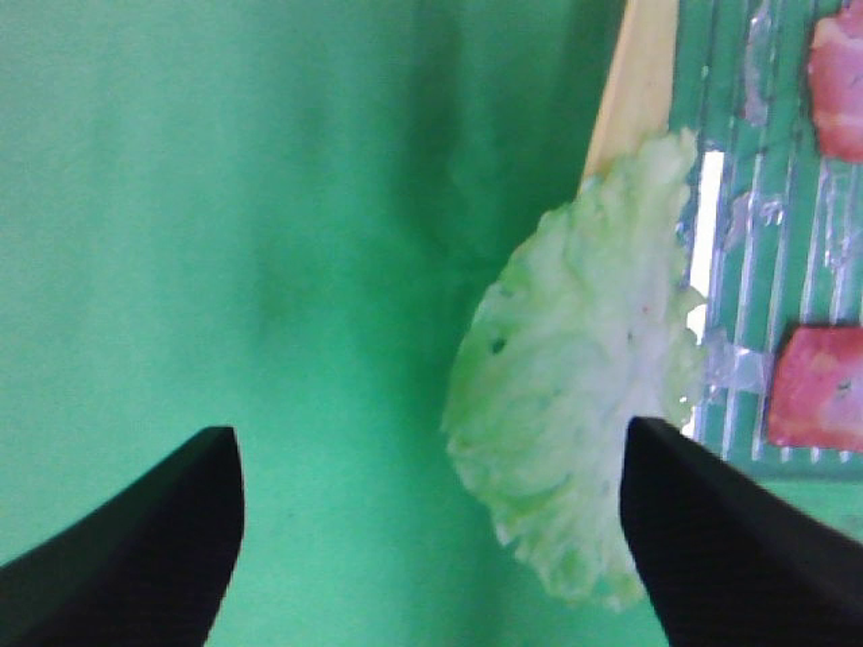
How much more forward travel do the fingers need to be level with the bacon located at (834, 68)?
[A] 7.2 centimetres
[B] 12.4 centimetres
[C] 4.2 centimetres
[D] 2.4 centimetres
B
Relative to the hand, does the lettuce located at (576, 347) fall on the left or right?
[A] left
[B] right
B
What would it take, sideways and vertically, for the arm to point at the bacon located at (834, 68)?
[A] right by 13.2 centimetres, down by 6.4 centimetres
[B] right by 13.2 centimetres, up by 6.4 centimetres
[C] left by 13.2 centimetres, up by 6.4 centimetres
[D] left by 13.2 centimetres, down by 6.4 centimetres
B
